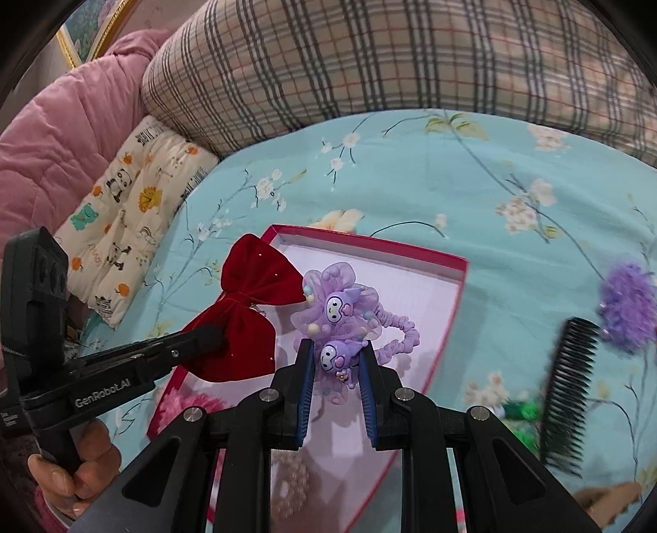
> How far away does the spot at (x=313, y=235) sit from the point where this was shot in cm? Answer in JSON.
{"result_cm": 25.5}
> Assess if the purple scrunchie located at (x=336, y=311) is at a larger distance from the camera than the box located at (x=451, y=295). Answer in JSON.
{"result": false}
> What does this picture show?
A black gripper is holding a purple hair tie with cartoon-like decorations above an open box of hair accessories on a bed.
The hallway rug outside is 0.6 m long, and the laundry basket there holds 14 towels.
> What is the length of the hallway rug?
0.6 m
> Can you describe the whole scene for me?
A bed is covered with a light blue floral sheet, with a plaid pillow, a pink quilted cover and a smaller pillow with a cartoon print behind it. An open box with a pink rim holds hair accessories such as a red bow and a string of pearl-like beads, and a black comb lies to its right. A black two-fingered gripper reaches in from the front, and part of a person's hand shows at the lower left.
> depth from camera for the blue floral sheet located at (x=410, y=172)
Answer in cm. Answer in JSON.
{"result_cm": 25.1}
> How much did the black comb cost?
I can't tell from the photo.
> How long would a straight line from the spot at (x=367, y=88) to the blue floral sheet located at (x=410, y=172) be in cm? Answer in JSON.
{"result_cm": 16.0}
